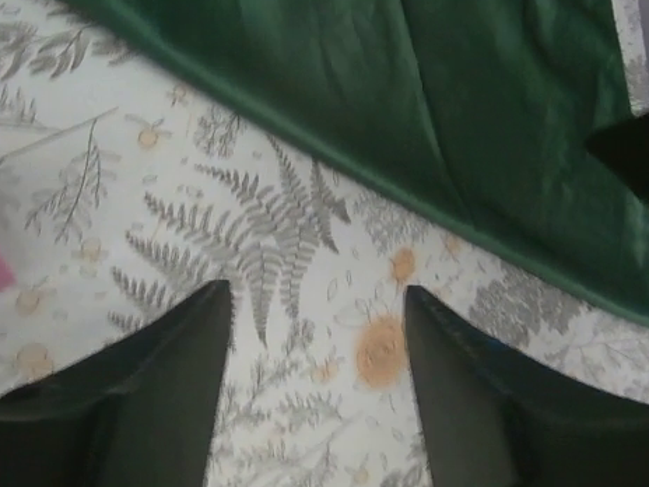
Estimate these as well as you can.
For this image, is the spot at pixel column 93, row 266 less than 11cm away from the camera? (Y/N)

N.

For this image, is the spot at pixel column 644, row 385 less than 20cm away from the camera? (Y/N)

N.

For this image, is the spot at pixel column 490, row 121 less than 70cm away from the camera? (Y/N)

Y.

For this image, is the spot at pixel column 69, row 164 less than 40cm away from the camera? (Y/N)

Y.

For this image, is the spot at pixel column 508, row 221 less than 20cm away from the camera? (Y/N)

N.

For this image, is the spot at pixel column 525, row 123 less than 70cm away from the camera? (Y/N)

Y.

